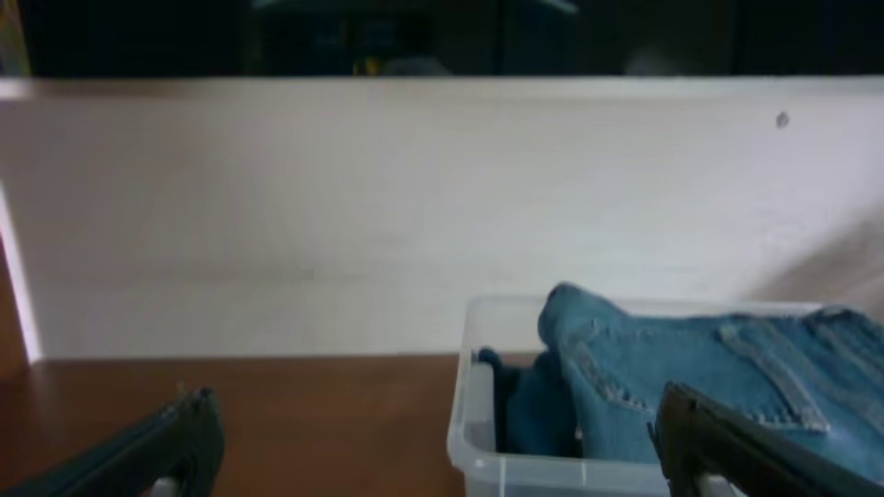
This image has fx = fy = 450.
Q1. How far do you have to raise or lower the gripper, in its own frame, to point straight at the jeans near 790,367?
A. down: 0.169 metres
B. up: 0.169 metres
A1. A

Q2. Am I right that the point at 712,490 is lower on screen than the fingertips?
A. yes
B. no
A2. A

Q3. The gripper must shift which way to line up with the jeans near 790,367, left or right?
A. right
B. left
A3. A

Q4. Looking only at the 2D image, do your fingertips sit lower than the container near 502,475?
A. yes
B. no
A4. B

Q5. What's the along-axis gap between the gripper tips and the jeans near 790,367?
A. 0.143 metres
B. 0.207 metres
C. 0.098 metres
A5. B

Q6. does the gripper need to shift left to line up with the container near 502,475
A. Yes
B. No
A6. B

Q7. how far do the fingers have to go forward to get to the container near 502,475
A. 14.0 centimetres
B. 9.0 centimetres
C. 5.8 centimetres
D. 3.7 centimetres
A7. B

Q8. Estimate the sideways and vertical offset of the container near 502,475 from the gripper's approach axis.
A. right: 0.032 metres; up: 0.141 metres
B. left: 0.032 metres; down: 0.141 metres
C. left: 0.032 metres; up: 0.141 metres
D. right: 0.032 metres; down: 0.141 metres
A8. D

